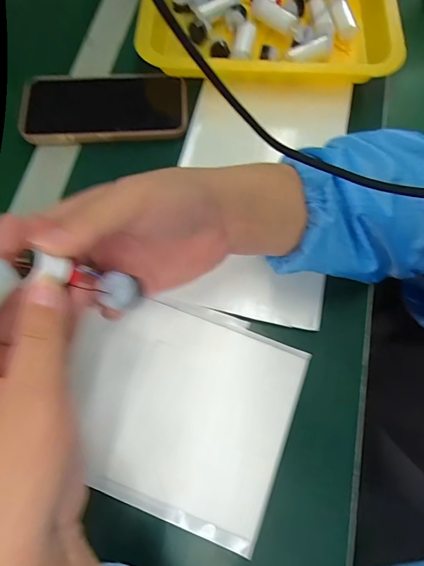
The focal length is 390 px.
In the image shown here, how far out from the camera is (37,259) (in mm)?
187

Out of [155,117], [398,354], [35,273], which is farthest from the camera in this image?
[155,117]

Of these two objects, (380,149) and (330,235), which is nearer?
(330,235)

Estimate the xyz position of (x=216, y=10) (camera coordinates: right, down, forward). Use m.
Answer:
(0.005, -0.287, 0.408)

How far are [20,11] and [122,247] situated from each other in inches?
48.70

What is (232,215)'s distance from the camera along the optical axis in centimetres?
25.3

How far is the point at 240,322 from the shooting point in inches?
12.68

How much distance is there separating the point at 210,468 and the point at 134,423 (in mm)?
66

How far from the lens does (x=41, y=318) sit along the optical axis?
7.10 inches

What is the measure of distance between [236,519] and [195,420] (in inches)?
2.90

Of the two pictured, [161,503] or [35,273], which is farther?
[161,503]

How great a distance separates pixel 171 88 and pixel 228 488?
38.2 cm

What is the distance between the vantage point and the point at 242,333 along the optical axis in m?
0.32

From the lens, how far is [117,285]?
0.22 m

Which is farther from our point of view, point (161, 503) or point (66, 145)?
point (66, 145)

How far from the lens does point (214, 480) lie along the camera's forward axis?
28.6 centimetres

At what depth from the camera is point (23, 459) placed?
0.16 meters

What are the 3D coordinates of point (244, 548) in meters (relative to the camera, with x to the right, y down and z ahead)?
(0.023, 0.185, 0.270)

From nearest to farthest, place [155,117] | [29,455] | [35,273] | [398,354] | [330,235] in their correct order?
[29,455] → [35,273] → [330,235] → [398,354] → [155,117]

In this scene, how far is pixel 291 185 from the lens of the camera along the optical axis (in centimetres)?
26.3

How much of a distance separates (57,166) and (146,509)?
12.61 inches

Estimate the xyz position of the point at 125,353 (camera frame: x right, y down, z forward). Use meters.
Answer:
(-0.067, 0.055, 0.302)

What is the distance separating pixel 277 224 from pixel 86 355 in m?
0.17
